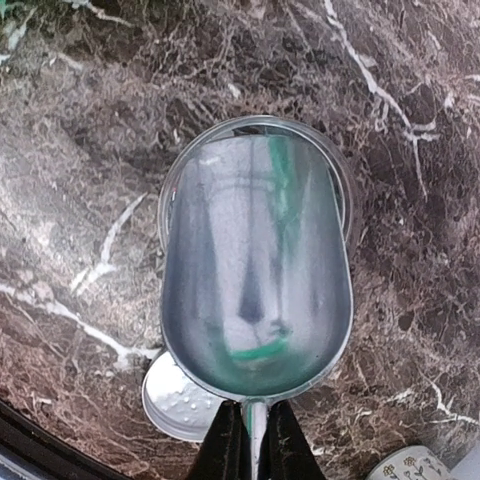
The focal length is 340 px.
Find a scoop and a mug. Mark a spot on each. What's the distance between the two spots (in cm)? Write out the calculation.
Scoop: pixel (258, 299), depth ≈ 9.3 cm
Mug: pixel (412, 462), depth ≈ 25.6 cm
Difference across the image ≈ 24.7 cm
Depth difference = 25.6 - 9.3 = 16.3 cm
Distance = sqrt(difference across the image^2 + depth difference^2) = sqrt(24.7^2 + 16.3^2) = 29.6 cm
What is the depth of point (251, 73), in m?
0.18
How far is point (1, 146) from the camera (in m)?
0.15
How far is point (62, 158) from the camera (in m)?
0.16
